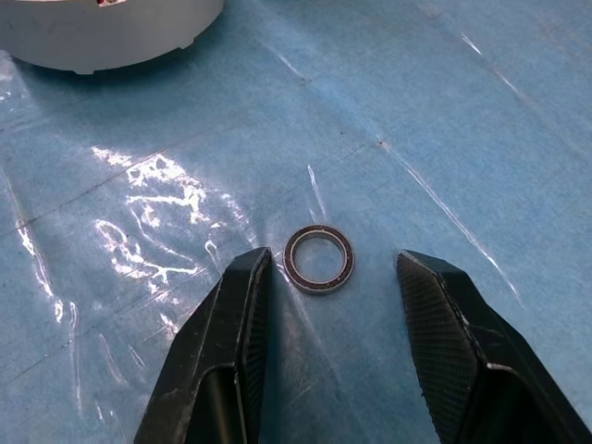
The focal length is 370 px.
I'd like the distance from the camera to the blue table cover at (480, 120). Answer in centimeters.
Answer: It's roughly 13.6 cm from the lens.
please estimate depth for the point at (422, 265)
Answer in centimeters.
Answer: The camera is 9.1 cm from the point at (422, 265).
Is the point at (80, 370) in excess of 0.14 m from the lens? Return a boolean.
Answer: False
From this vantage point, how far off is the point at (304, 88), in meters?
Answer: Looks like 0.136 m.
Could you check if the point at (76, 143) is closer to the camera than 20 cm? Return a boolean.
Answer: True
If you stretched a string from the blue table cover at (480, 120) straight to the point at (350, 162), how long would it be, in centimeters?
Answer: Approximately 5.7 cm.
